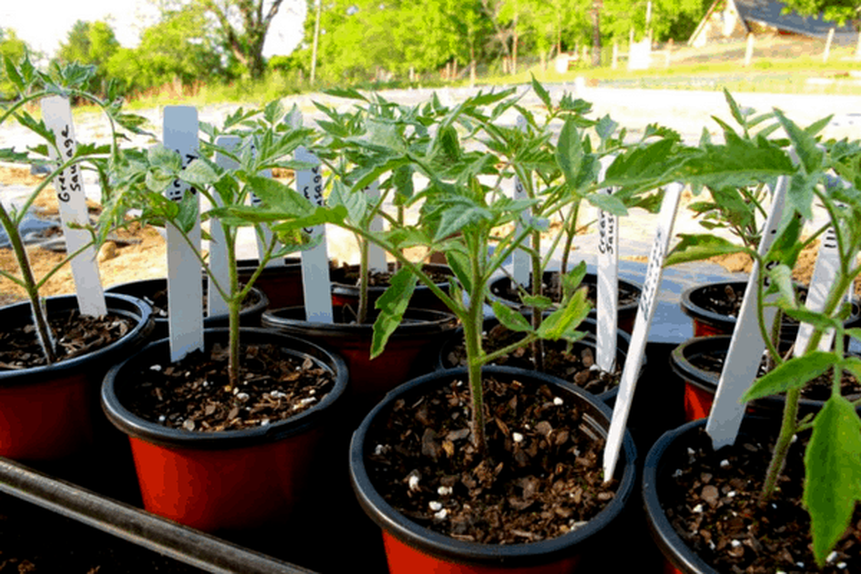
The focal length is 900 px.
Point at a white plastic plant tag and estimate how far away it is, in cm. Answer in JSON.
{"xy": [642, 330], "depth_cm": 35.1}
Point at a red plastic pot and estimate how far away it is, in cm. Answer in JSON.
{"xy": [228, 455], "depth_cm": 40.1}
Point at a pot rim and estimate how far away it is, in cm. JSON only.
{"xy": [485, 550], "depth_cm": 32.8}
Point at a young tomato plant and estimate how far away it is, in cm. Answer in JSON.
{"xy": [227, 197], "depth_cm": 42.5}
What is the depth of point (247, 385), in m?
0.464
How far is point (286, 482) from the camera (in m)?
0.421
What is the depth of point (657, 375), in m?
0.565
